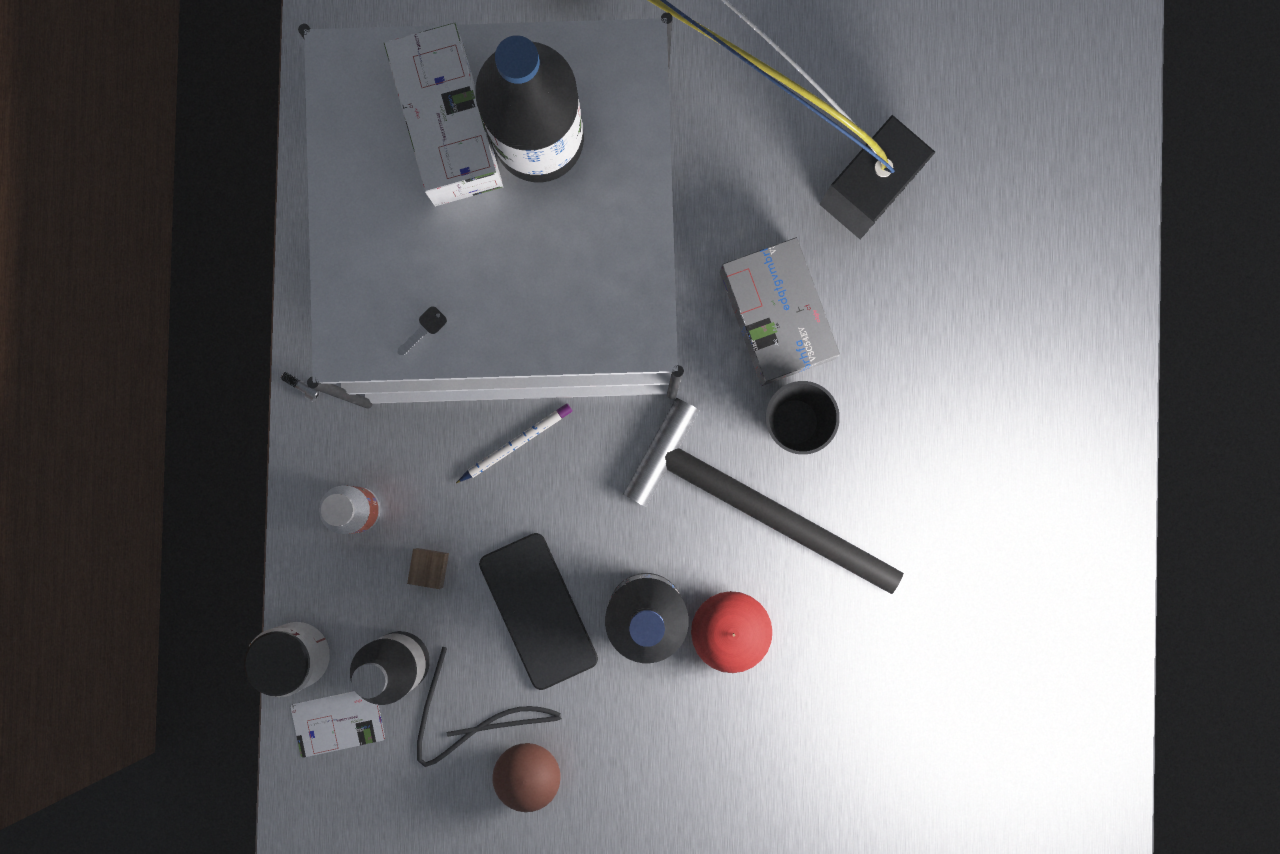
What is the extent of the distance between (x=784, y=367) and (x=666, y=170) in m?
0.328

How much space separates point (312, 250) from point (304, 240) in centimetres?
34.8

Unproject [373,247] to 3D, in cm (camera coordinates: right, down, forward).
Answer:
(-22.3, -15.0, 167.9)

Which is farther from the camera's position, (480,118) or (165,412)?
(165,412)

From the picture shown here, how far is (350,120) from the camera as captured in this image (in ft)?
5.522

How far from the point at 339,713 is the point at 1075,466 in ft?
2.545

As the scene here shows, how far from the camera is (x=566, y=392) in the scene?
6.543 ft

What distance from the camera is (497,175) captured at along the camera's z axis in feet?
5.313

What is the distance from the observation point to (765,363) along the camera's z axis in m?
1.944

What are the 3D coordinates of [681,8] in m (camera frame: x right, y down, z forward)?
(0.042, -0.423, 2.028)

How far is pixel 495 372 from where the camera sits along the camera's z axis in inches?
65.93

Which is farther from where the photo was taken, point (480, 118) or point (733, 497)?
point (733, 497)

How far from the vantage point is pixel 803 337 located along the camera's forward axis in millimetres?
1945

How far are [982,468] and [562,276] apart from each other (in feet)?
1.809

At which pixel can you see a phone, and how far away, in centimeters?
(538, 611), 199.5 centimeters

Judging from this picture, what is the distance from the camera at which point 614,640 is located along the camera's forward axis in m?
1.807

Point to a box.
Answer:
(443, 114)

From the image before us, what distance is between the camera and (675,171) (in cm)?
202.1
